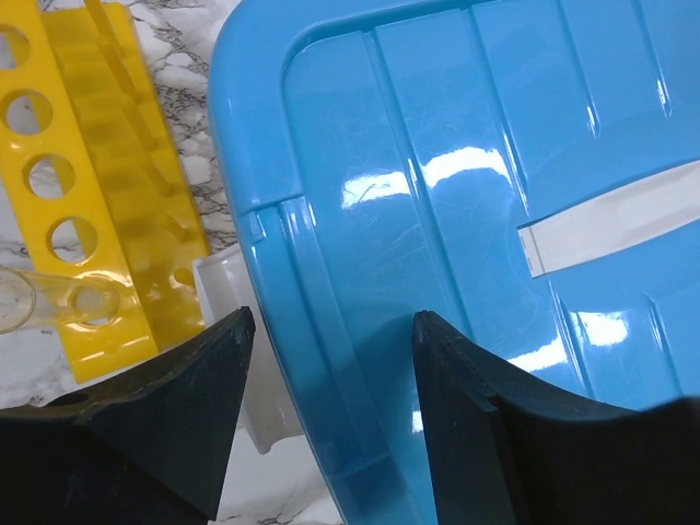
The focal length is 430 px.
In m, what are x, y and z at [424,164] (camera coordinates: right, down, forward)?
(0.026, -0.037, 0.152)

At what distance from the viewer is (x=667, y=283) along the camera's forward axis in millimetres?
179

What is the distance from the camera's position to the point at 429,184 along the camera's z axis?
152mm

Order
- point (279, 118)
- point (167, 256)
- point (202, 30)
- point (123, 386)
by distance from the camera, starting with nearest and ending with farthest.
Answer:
point (123, 386) → point (279, 118) → point (167, 256) → point (202, 30)

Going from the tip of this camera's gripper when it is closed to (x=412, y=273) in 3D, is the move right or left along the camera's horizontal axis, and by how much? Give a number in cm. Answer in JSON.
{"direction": "right", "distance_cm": 2.7}

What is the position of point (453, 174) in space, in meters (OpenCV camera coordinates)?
(0.036, -0.034, 0.155)

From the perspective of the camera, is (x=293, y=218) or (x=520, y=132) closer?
(x=293, y=218)

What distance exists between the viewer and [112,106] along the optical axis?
27.6cm

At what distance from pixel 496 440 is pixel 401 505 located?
0.091 meters

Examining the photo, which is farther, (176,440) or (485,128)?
(485,128)

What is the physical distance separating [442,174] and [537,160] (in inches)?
1.63

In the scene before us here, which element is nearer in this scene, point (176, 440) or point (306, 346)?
point (176, 440)

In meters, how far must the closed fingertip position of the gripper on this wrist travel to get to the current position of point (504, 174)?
0.084

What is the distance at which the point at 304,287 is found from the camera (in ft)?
0.451

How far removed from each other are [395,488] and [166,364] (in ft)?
0.289

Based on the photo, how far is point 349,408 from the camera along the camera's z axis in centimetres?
13.9

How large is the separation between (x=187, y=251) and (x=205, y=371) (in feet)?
0.662

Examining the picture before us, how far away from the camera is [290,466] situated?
1.016ft

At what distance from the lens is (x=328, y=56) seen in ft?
0.476

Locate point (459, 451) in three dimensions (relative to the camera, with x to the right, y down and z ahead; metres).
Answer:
(0.022, 0.038, 0.089)

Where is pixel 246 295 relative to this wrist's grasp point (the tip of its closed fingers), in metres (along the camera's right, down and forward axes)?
(-0.035, -0.008, 0.017)

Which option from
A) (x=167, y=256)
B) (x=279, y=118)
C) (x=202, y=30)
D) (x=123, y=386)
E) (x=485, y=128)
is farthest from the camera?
(x=202, y=30)

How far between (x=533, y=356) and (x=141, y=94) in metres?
0.284

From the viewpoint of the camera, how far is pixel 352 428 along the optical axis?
0.139m

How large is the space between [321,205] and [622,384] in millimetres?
139

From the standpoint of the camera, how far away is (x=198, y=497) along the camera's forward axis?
0.099 m

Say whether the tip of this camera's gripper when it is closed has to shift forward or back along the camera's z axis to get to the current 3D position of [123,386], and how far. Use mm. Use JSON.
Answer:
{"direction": "back", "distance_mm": 66}
